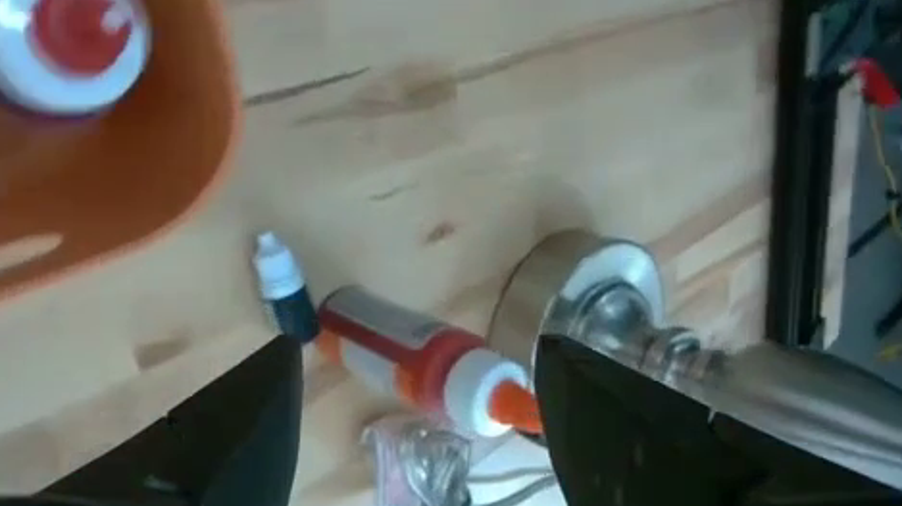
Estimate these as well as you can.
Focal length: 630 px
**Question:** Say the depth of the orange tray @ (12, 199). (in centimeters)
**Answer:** 18.2 cm.

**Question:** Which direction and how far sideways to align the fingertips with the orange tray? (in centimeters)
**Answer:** 11.7 cm to the left.

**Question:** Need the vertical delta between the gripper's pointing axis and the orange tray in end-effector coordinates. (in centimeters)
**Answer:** 0.9 cm up.

